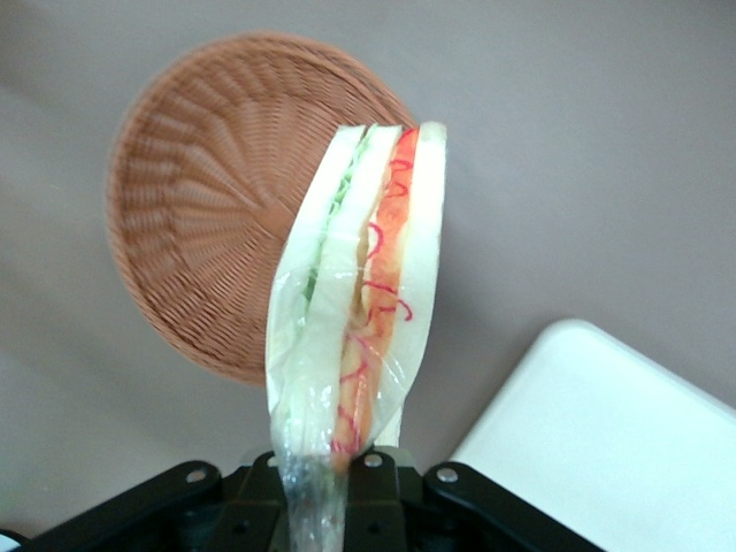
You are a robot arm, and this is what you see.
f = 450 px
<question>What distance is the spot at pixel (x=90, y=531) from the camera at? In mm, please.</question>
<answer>90 mm</answer>
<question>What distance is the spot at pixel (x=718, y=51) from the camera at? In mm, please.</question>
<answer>351 mm</answer>
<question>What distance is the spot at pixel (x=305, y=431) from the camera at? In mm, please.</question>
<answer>117 mm</answer>
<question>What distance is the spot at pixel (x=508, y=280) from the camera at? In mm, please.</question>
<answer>407 mm</answer>
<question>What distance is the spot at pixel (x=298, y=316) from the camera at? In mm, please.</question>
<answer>134 mm</answer>
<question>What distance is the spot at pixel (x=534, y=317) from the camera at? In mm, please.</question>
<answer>410 mm</answer>
